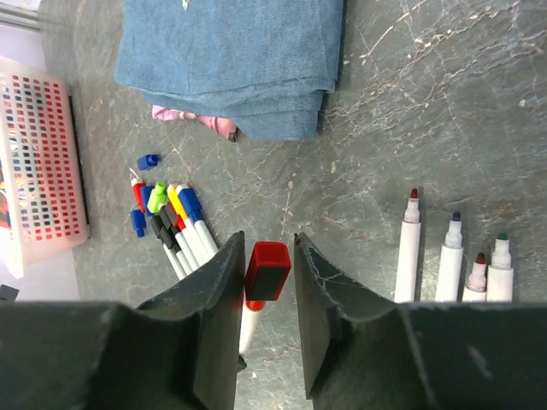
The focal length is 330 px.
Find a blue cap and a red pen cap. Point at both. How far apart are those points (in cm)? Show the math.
Blue cap: at (186, 196), depth ≈ 30.7 cm
Red pen cap: at (268, 269), depth ≈ 12.1 cm
Gap in the image plane ≈ 8.4 cm
Depth gap = 30.7 − 12.1 = 18.6 cm
Total distance = √(gap in the image plane² + depth gap²) = √(8.4² + 18.6²) = 20.4 cm
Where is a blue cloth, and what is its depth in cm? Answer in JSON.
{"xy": [253, 63], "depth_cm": 19.4}
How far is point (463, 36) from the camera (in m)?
0.146
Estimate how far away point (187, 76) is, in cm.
23.0
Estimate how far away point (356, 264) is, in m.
0.198
